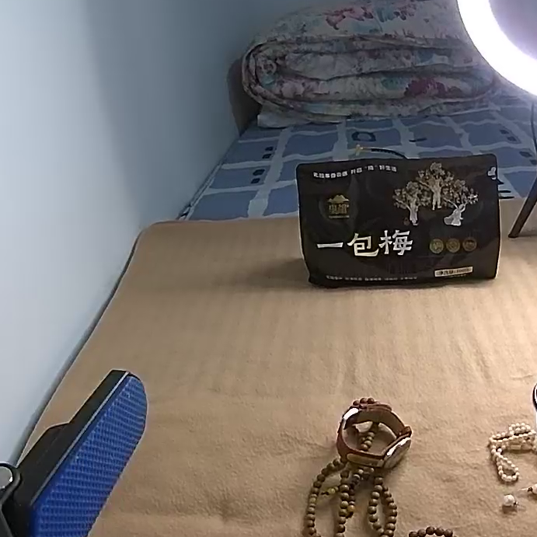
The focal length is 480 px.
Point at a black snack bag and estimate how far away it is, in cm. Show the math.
Location: (402, 227)
Opposite edges: (299, 223), (499, 218)
Size in the image = sqrt((499 - 299)**2 + (223 - 218)**2) = 200 px
Real size ~ 23.5 cm
Depth = focal length * real size / size in the image = 480 * 23.5 / 200 = 56.4 cm
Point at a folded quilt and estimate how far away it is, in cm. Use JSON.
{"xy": [367, 64], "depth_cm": 121.6}
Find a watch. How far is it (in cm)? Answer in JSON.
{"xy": [373, 437], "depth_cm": 37.9}
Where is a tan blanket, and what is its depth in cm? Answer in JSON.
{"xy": [259, 359], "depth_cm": 47.5}
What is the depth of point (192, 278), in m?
0.62
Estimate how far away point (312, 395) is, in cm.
42.6
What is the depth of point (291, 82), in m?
1.23
